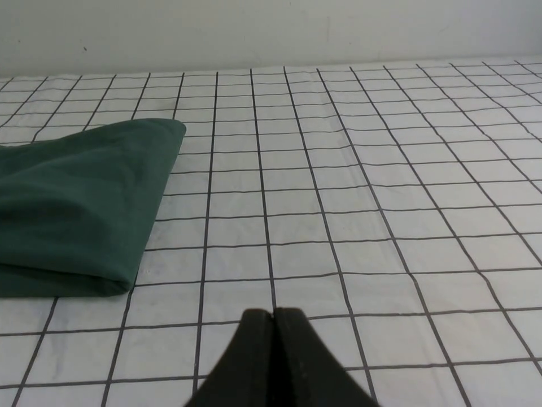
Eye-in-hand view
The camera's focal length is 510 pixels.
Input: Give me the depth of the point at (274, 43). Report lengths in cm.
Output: Somewhere near 73.3cm.
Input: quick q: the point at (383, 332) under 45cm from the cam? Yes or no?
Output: Yes.
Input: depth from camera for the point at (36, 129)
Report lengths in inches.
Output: Looks like 22.6in.
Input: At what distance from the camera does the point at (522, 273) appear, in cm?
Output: Close to 36.0cm.
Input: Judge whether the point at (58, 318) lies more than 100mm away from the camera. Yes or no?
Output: Yes.
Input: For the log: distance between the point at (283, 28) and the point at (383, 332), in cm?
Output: ~52.4cm
